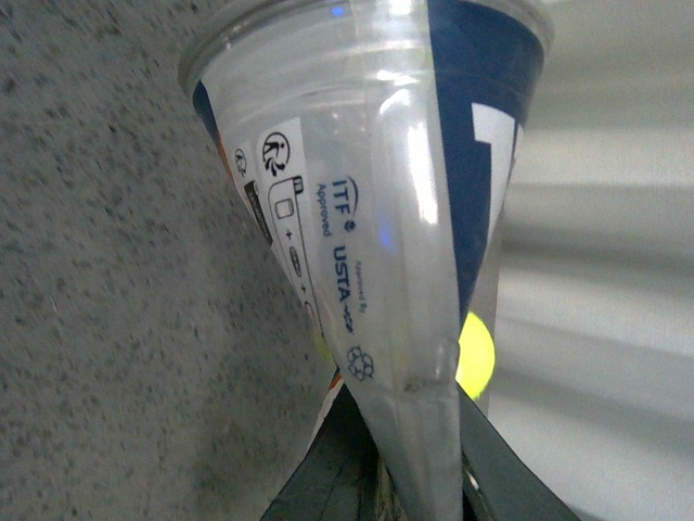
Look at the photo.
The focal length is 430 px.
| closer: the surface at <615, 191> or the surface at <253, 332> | The surface at <253, 332>. |
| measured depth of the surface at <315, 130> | 2.5 inches. |
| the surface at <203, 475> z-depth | 7.0 inches. |
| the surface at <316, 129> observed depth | 2.5 inches. |
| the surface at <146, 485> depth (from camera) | 6.2 inches. |
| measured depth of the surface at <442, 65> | 2.5 inches. |
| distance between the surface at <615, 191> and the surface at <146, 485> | 15.9 inches. |
